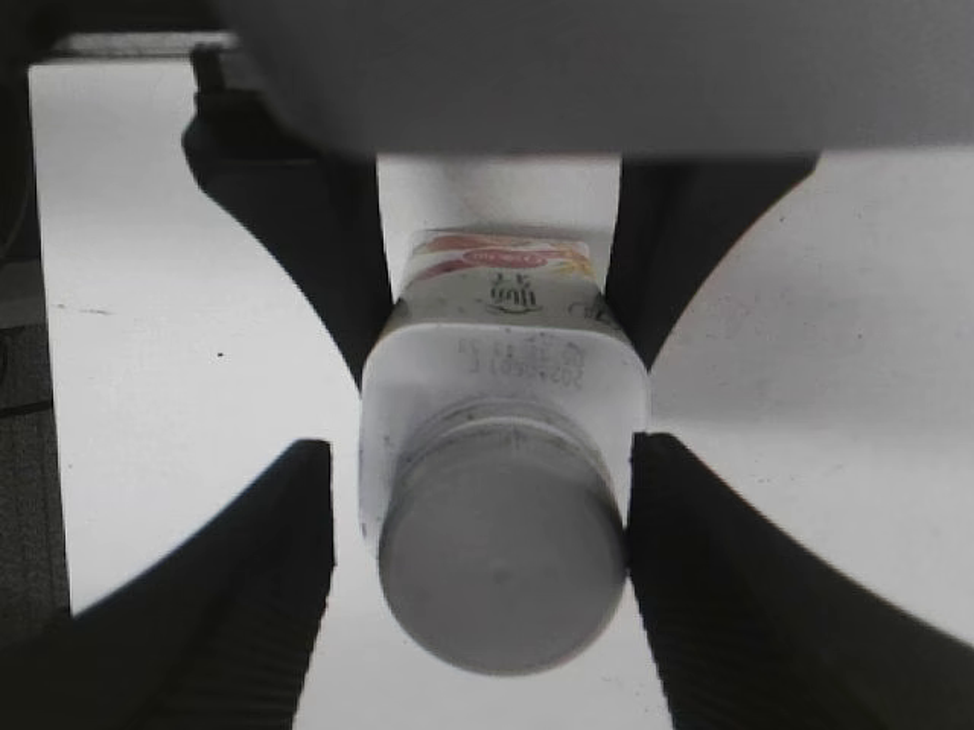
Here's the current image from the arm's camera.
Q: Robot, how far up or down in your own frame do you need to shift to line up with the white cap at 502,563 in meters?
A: down 0.007 metres
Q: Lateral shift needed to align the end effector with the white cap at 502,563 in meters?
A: right 0.003 metres
